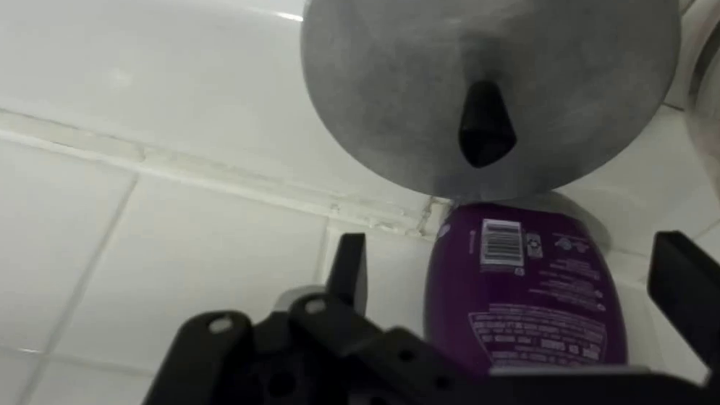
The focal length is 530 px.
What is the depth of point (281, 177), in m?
0.32
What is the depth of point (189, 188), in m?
0.31
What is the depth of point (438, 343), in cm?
25.4
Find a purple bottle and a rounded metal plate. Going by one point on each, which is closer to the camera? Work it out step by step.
Purple bottle: at (522, 308), depth ≈ 25.1 cm
Rounded metal plate: at (529, 6), depth ≈ 19.6 cm
Depths: 19.6 < 25.1
Closer: rounded metal plate
